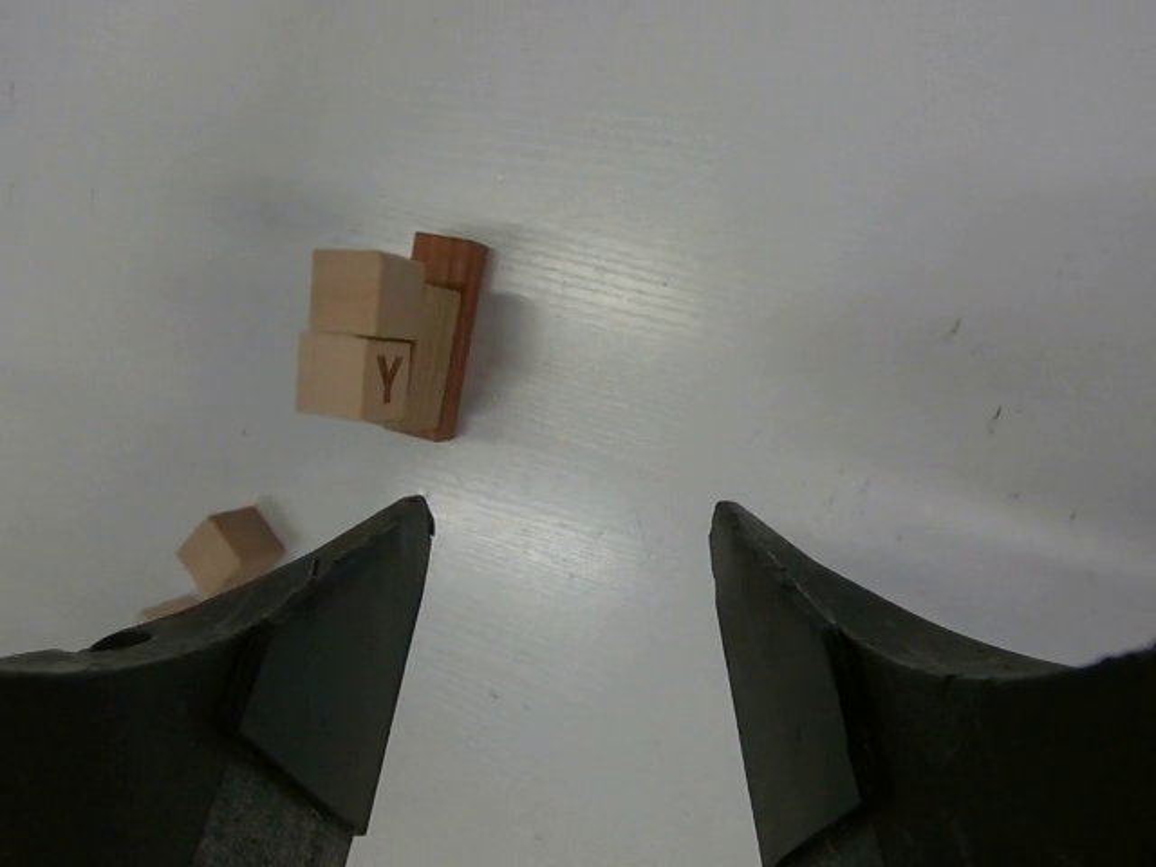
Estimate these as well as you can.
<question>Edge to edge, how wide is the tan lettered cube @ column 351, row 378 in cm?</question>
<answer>about 2.8 centimetres</answer>
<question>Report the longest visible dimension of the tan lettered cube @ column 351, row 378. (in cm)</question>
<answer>about 4.1 centimetres</answer>
